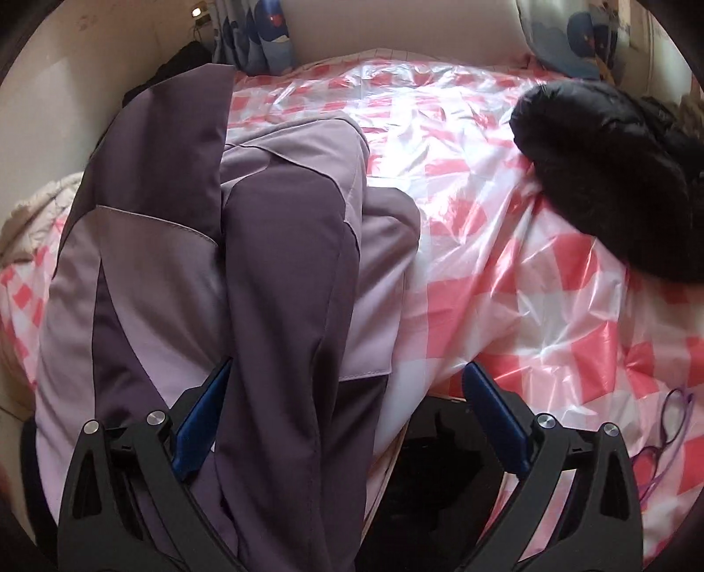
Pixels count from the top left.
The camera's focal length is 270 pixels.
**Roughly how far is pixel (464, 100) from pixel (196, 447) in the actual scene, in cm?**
approximately 67.4 cm

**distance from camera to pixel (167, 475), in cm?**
approximately 3.7 cm

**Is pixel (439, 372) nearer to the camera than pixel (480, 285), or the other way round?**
pixel (439, 372)

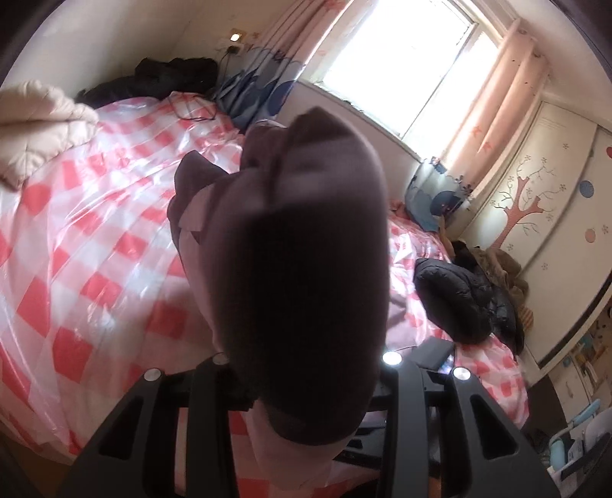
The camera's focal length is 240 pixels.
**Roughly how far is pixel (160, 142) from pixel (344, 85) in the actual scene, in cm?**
approximately 107.2 cm

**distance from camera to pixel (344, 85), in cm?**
approximately 110.4 cm

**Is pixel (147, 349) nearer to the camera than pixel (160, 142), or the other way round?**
pixel (147, 349)

